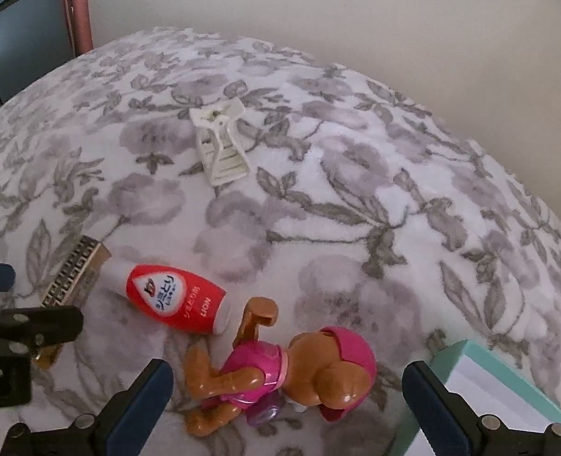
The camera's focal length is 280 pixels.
Q1. If I'm looking through this camera, how far away is the pink-and-brown toy dog at column 276, row 379?
A: 90mm
B: 43mm
C: 388mm
D: 187mm
A1. A: 90mm

Q2. How far is the pink-and-brown toy dog at column 276, row 379 to point column 198, row 379?
A: 14mm
B: 28mm
A2. B: 28mm

Q3. Relative to point column 74, row 348, how far back does point column 176, row 228 sit?
A: 51mm
B: 102mm
A3. A: 51mm

